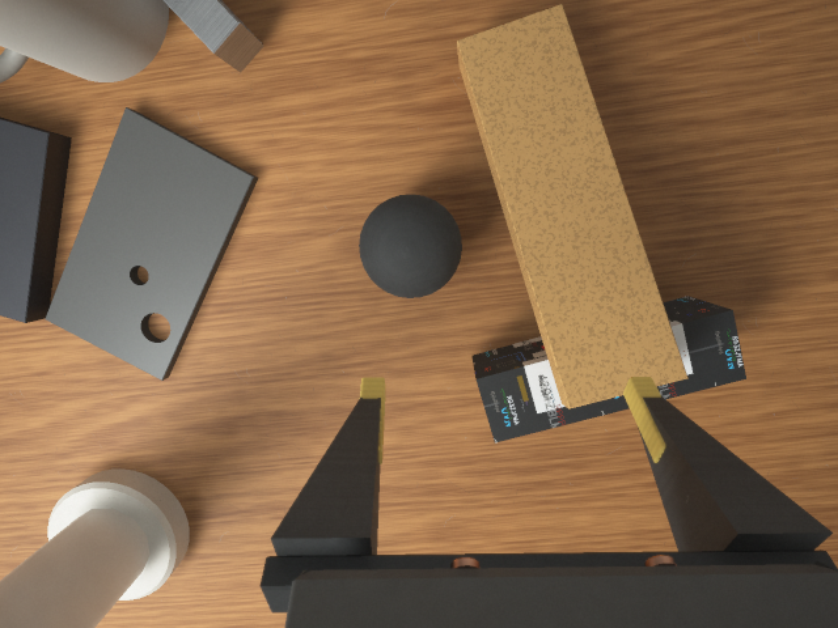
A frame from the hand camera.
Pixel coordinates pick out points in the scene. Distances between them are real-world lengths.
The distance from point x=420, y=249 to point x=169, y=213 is 6.4 inches.
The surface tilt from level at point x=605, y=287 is 16 deg.
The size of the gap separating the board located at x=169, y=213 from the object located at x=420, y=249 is 3.0 inches.
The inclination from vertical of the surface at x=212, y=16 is 90 deg.
